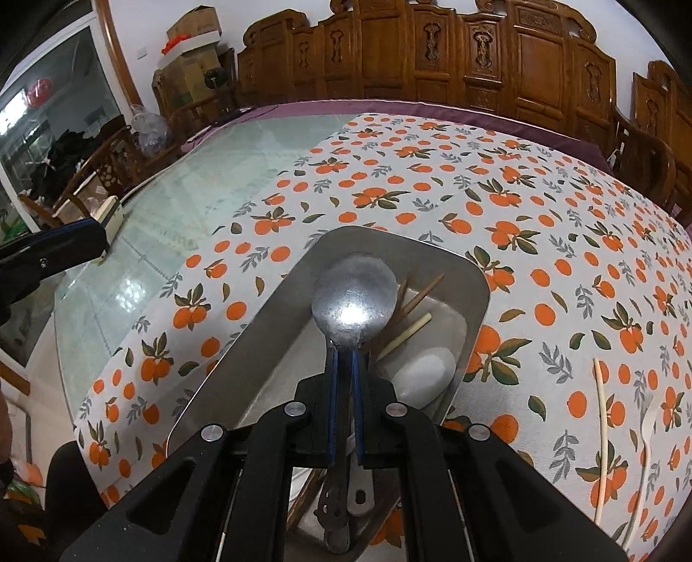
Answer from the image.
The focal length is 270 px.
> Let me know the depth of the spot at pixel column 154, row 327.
0.238 m
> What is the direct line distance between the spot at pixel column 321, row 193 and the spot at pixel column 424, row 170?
0.144 m
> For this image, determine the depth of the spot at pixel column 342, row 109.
0.923 m
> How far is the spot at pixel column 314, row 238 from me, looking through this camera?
0.270 m
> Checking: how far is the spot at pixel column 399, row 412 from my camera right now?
0.077 m
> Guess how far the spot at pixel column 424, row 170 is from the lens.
0.325 m
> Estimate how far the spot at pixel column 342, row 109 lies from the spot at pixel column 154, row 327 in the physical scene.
1.072 m
